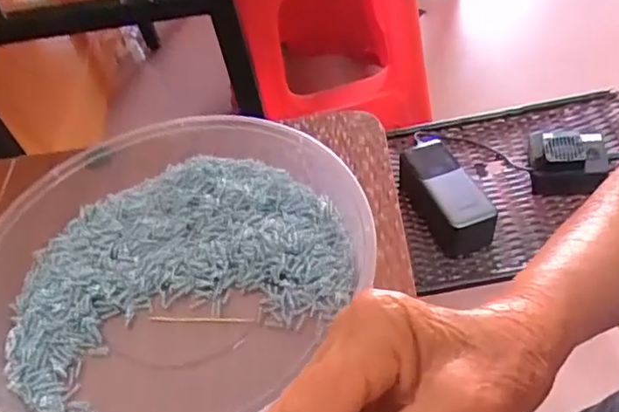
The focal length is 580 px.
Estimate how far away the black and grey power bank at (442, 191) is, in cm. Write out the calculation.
Edge pixels: (411, 147), (480, 250)
Real size: about 13.9 cm
Apparent size = sqrt((480 - 411)^2 + (250 - 147)^2) = 124 px
Distance from the camera = focal length * real size / apparent size = 580 * 13.9 / 124 = 65.0 cm
